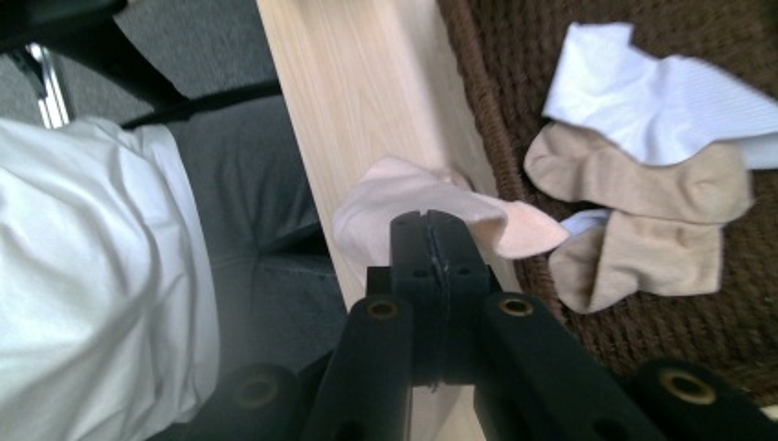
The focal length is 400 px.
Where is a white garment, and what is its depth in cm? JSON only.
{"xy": [668, 105], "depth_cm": 30.3}
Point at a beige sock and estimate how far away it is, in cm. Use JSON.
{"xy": [696, 190], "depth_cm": 28.6}
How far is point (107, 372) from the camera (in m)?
0.358
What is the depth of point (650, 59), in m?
0.316
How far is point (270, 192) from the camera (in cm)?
46.9
